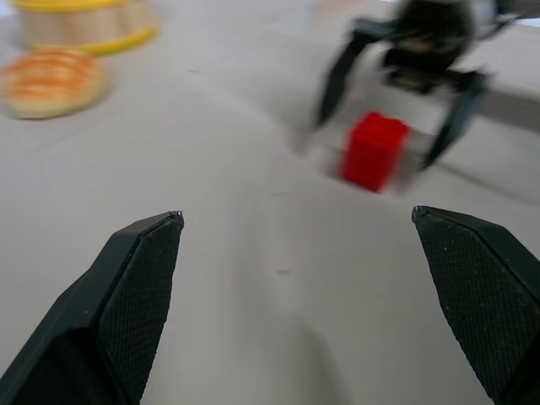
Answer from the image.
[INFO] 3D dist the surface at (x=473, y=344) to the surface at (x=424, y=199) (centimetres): 18.8
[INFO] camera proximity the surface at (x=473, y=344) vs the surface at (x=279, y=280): surface at (x=473, y=344)
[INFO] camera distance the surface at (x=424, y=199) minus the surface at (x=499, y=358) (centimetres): 18.0
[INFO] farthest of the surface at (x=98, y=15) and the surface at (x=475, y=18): surface at (x=98, y=15)
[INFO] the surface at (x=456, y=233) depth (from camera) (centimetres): 8.0
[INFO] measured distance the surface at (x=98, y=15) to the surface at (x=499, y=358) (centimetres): 49.0
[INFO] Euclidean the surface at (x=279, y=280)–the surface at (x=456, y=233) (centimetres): 13.0
